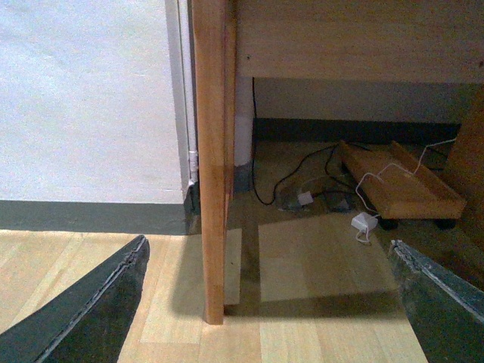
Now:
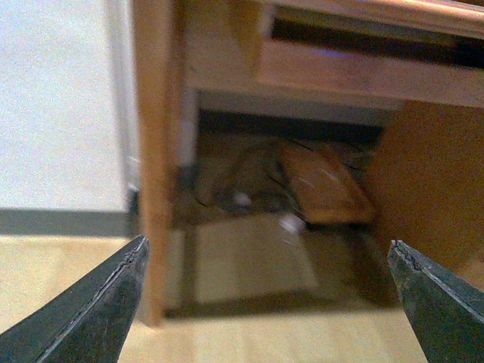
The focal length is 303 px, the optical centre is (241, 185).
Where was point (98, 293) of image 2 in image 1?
on the gripper
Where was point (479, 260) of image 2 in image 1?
out of view
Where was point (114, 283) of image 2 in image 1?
on the gripper
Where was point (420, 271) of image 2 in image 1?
on the gripper
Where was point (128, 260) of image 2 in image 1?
on the gripper
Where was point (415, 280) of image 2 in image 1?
on the gripper
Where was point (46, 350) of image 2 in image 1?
on the gripper
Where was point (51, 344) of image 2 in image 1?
on the gripper
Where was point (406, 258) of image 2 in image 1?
on the gripper
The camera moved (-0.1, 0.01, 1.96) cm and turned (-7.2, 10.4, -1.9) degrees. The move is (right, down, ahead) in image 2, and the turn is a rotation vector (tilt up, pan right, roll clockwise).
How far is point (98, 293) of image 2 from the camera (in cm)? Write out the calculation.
In image 1: it moves with the camera, so can't triangulate
Depth by eye: about 7.2 cm
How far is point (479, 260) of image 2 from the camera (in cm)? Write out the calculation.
In image 1: out of view, so can't triangulate
Depth by eye: about 68.9 cm
